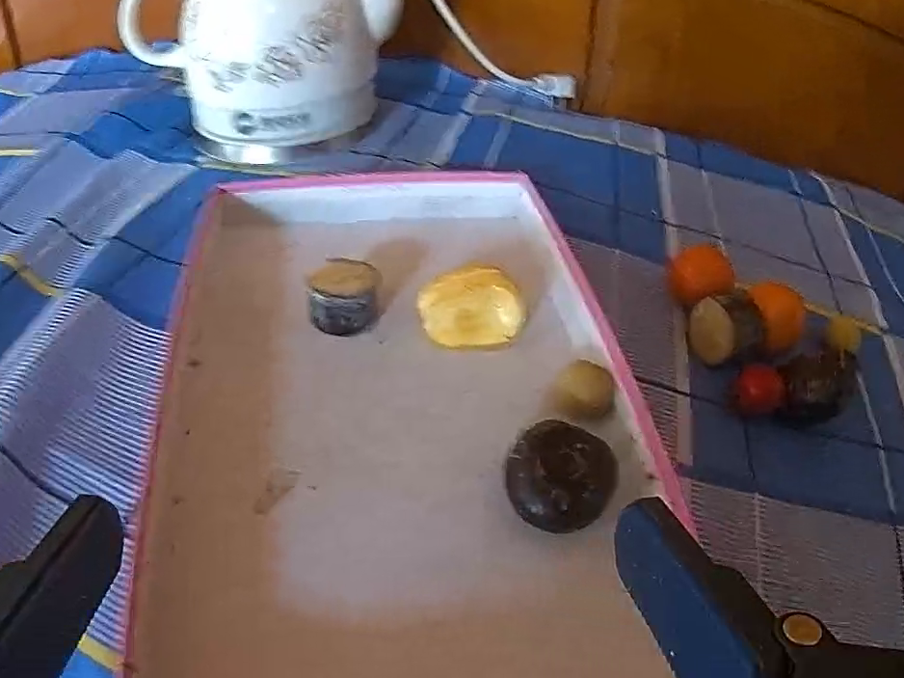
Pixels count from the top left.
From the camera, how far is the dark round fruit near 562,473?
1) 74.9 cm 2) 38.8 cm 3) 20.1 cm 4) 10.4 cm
3
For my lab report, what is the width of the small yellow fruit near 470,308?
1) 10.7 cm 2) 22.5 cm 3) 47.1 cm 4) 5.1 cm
4
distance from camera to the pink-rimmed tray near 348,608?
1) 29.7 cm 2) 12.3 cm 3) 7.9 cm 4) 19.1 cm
4
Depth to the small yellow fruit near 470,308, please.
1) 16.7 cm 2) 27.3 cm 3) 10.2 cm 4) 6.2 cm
2
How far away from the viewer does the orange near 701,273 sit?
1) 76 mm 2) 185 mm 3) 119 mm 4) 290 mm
4
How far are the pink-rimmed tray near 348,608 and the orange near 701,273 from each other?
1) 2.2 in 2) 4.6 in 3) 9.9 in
3
